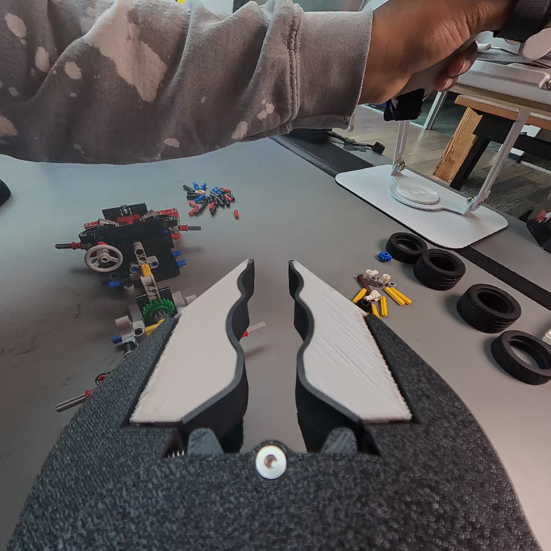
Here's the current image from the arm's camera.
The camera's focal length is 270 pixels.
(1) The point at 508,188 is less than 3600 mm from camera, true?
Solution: yep
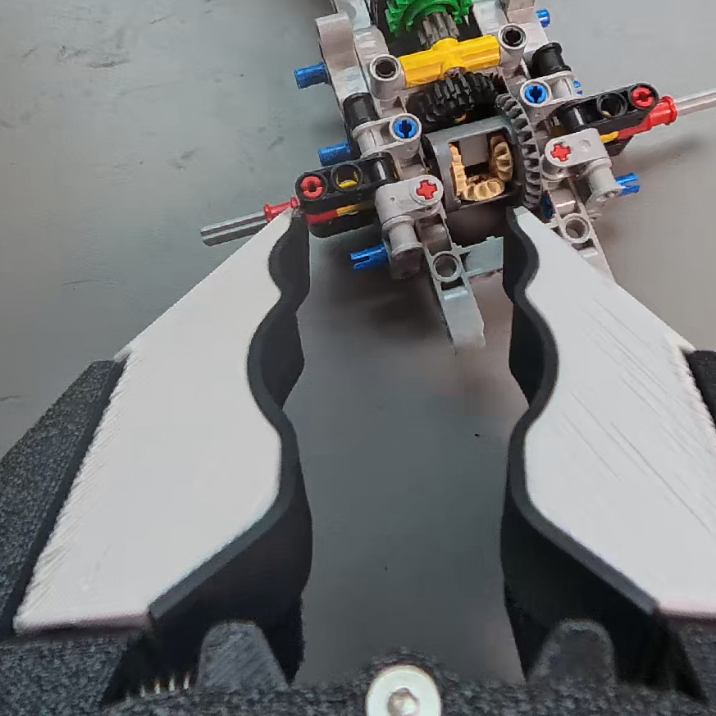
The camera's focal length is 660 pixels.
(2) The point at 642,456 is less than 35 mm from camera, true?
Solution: nope
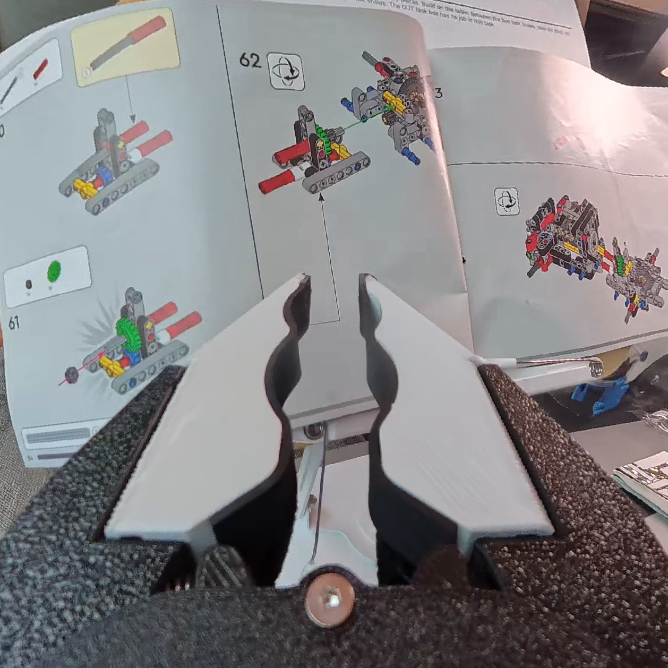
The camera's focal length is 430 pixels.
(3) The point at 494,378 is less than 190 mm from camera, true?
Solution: yep
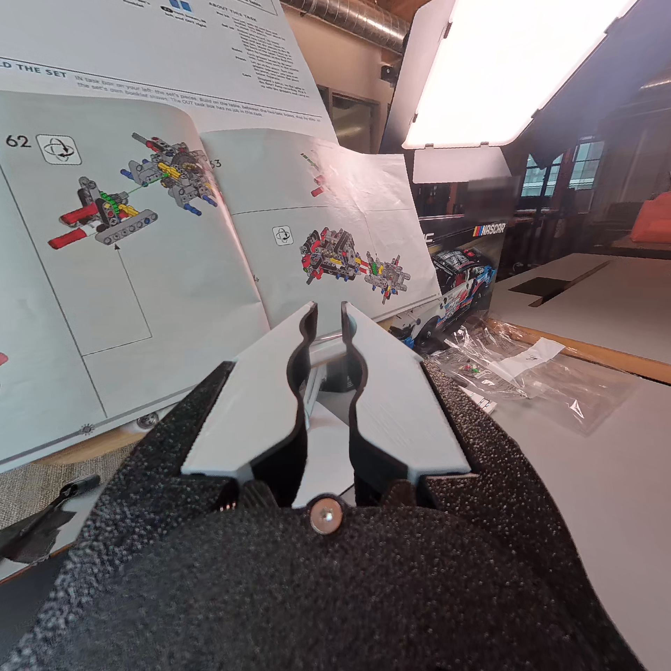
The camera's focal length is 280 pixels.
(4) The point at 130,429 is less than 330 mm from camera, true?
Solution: yep
